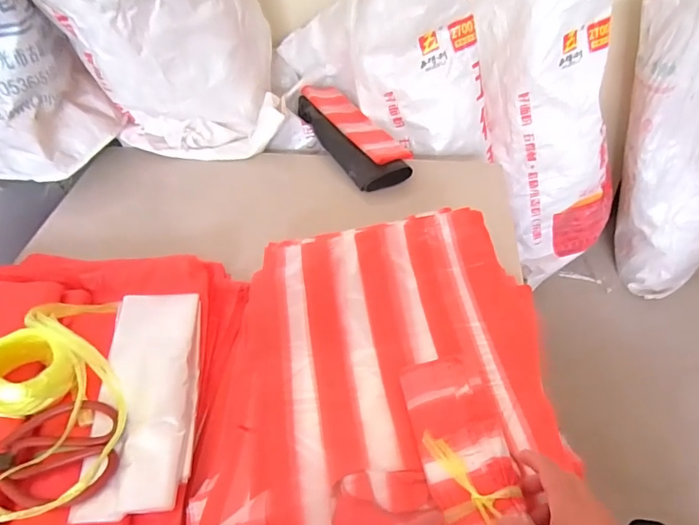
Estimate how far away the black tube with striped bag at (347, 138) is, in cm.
90.4
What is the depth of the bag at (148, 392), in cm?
52.1
